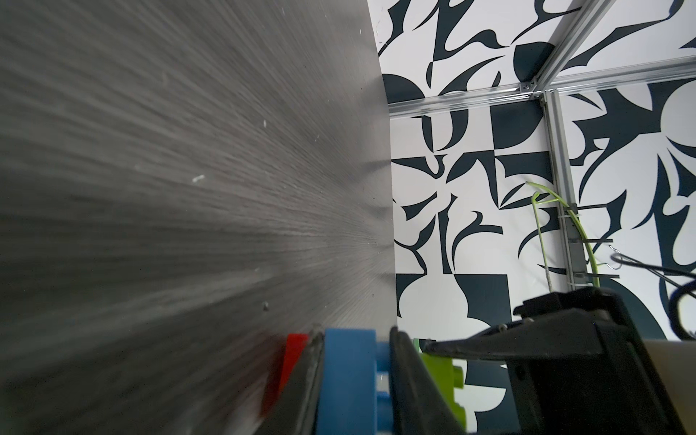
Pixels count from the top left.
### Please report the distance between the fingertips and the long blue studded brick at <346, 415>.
24mm

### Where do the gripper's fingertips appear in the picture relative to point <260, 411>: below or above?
above

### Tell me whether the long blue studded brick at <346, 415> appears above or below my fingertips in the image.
below

